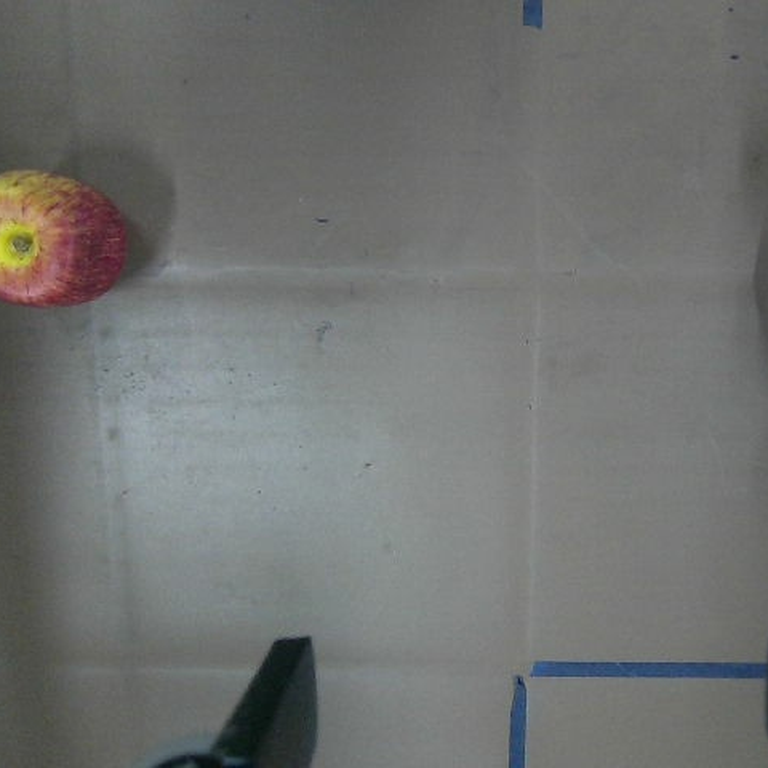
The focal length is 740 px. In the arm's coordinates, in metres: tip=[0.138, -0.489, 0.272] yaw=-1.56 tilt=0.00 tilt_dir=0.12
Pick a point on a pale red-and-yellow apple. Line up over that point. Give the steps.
Pale red-and-yellow apple: pixel (47, 239)
Spot straight below the gripper: (506, 439)
Offset right in the image ≈ -0.216 m
Offset up in the image ≈ 0.113 m
Image right, in the arm's axes = (cos(yaw), sin(yaw)) = (cos(-1.56), sin(-1.56)) = (0.011, -1.000)
Image up, in the arm's axes = (-sin(yaw), cos(yaw)) = (1.000, 0.011)
Move = offset right × image right + offset up × image up = -0.216 × (0.011, -1.000) + 0.113 × (1.000, 0.011) = (0.111, 0.217) m
New position = tip + move = (0.138, -0.489) + (0.111, 0.217) = (0.249, -0.272) m
Length of the move = √(0.111² + 0.217²) = 0.244 m
Lined up already (within 0.02 m)? 0.244 ≥ 0.02, so no
